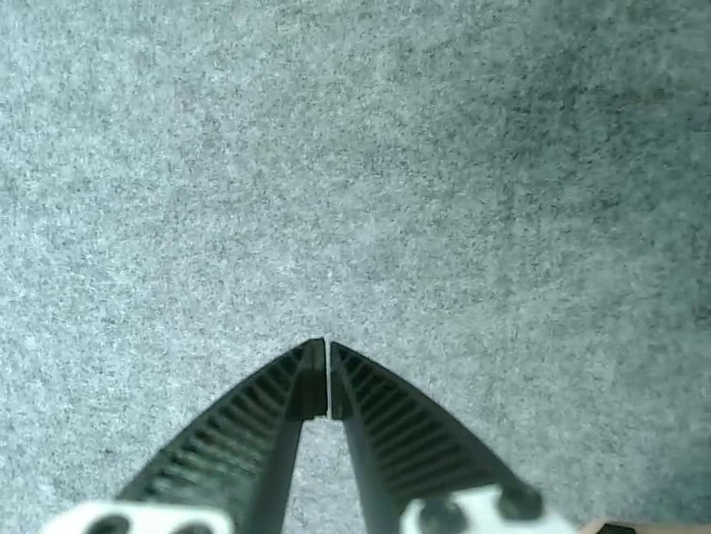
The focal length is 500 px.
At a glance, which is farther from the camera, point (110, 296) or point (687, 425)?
point (110, 296)

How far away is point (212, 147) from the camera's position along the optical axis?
25.7 cm

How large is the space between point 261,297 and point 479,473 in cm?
19.5

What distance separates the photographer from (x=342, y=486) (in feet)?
0.903

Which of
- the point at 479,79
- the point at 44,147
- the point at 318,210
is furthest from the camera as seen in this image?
the point at 44,147

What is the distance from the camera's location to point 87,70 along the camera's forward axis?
26.4 centimetres

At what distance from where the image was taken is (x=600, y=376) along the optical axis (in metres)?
0.237

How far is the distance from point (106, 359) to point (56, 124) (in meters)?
0.133

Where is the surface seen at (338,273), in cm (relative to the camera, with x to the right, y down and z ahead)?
(-0.8, 0.3, 25.5)

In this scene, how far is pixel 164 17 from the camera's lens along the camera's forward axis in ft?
0.824

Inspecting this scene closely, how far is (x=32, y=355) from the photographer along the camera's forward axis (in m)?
0.300

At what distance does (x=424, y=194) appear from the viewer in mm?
240

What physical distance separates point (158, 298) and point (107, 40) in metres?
0.136

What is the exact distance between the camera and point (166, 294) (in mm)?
277

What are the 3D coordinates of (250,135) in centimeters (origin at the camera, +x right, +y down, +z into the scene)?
(-5.2, -6.7, 25.2)

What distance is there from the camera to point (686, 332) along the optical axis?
22.7 centimetres

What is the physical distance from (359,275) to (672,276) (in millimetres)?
142

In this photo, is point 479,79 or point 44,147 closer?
point 479,79

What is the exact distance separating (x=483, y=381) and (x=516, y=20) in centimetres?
16.6

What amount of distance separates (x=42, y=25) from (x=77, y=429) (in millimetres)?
229

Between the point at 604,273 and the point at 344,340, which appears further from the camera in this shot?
the point at 344,340

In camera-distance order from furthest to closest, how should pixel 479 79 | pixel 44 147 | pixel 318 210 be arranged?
pixel 44 147 > pixel 318 210 > pixel 479 79

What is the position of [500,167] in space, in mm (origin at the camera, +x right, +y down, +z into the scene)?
(68, -46, 231)
